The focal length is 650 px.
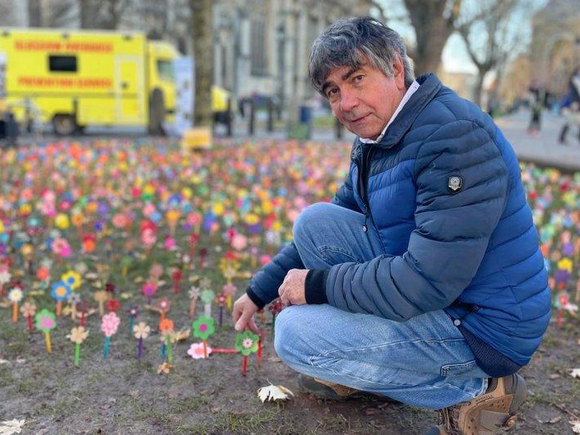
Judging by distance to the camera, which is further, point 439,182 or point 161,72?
point 161,72

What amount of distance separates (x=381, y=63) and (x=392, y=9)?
17.2 metres

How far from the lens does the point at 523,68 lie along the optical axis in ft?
264

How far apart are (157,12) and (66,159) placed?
2275 cm

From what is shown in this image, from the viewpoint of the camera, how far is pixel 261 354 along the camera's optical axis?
2.80m

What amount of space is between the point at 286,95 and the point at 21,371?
49.0 metres

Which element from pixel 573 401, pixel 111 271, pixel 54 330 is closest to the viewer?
pixel 573 401

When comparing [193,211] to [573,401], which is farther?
[193,211]

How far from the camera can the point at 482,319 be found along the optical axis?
1870 millimetres

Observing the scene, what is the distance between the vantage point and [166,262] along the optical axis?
4272 millimetres

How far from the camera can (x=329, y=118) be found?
32.2m

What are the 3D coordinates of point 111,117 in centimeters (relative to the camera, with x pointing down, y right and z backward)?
(-274, -488, -1774)

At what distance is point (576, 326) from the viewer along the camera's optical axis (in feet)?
11.0

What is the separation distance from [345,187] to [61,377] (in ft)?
4.44

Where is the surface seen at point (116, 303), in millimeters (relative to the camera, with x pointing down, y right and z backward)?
(398, -800, -2990)

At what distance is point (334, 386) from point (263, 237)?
108 inches

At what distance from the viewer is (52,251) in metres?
4.48

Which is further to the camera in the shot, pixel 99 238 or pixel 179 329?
pixel 99 238

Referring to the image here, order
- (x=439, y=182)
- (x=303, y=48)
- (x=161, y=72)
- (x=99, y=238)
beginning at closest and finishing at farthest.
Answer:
(x=439, y=182), (x=99, y=238), (x=161, y=72), (x=303, y=48)

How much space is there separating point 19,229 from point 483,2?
2486 cm

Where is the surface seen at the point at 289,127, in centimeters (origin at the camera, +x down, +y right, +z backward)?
(-251, -3, -1832)

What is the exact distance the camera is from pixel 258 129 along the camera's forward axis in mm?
22269

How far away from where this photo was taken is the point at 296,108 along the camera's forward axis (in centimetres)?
1905
